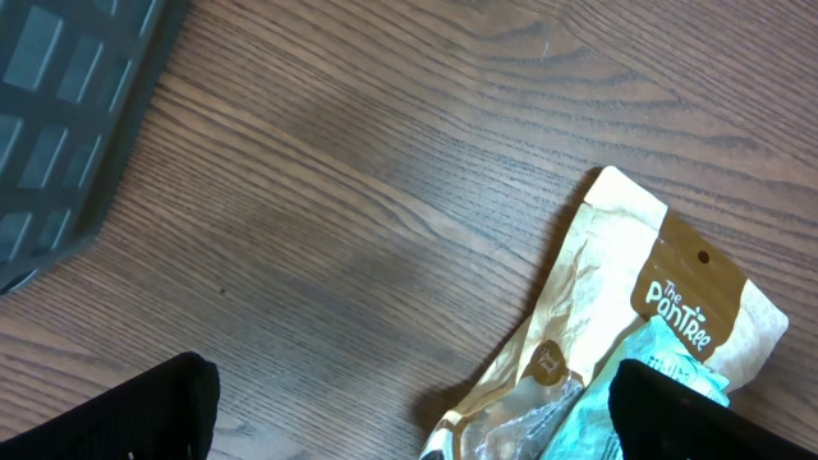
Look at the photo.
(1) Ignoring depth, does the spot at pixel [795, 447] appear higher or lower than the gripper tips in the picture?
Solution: In the picture, the spot at pixel [795, 447] appears lower than the gripper tips.
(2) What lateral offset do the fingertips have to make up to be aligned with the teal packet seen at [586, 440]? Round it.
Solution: The lateral move that lines the hand up with the teal packet seen at [586, 440] is 9 cm to the right.
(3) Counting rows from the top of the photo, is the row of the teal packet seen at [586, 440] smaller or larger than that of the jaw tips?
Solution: The row number is larger for the teal packet seen at [586, 440].
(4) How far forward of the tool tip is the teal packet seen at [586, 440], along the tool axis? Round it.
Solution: The teal packet seen at [586, 440] lies ahead of the gripper tips, along the gripper axis, by 8 cm.
